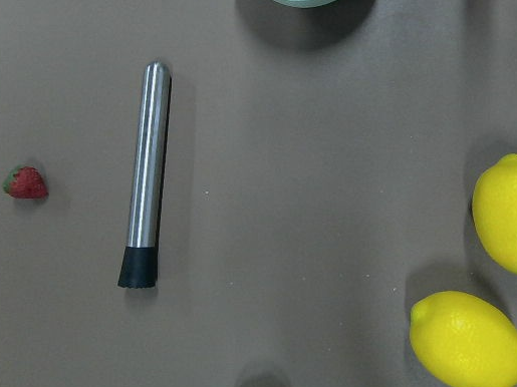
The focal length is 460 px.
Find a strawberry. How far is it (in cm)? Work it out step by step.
Position in the image: (23, 182)
Edges: (25, 166), (25, 198)
Size in pixels = 198 − 166 = 32 px
Physical size ≈ 2.9 cm
Distance from the camera = focal length × physical size / size in pixels = 460 × 2.9 / 32 = 41.7 cm
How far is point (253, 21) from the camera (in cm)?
44.4
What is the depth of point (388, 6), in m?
0.425
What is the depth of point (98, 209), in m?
0.444
